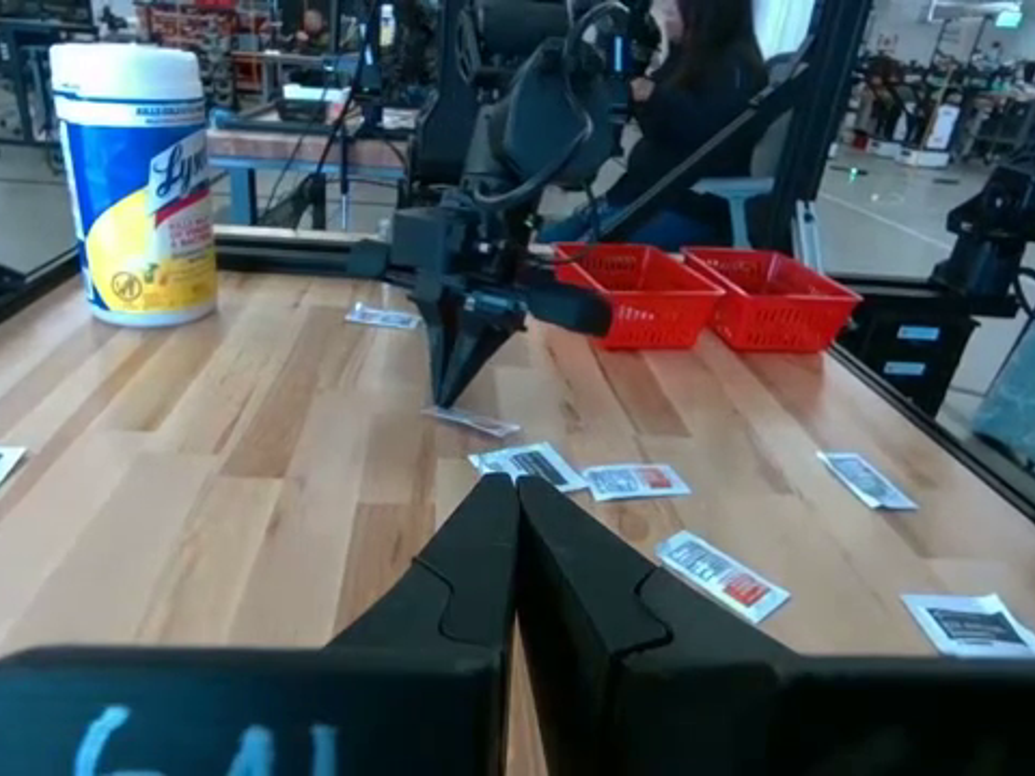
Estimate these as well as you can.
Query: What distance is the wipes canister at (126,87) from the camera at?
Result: 50.1 cm.
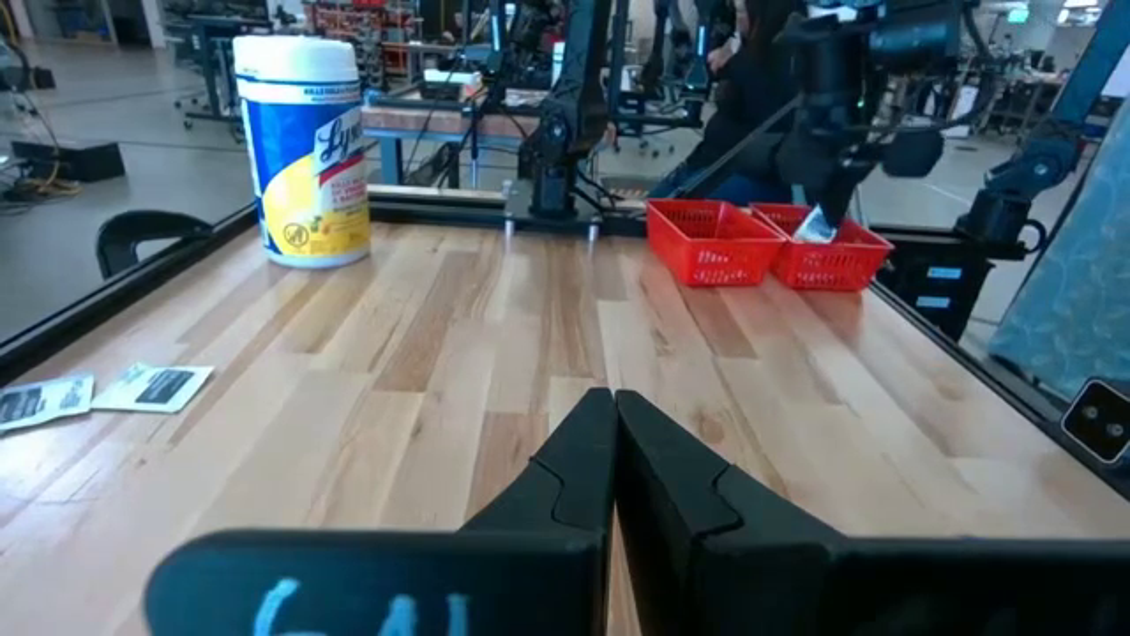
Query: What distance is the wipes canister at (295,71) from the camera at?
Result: 50.1 cm.
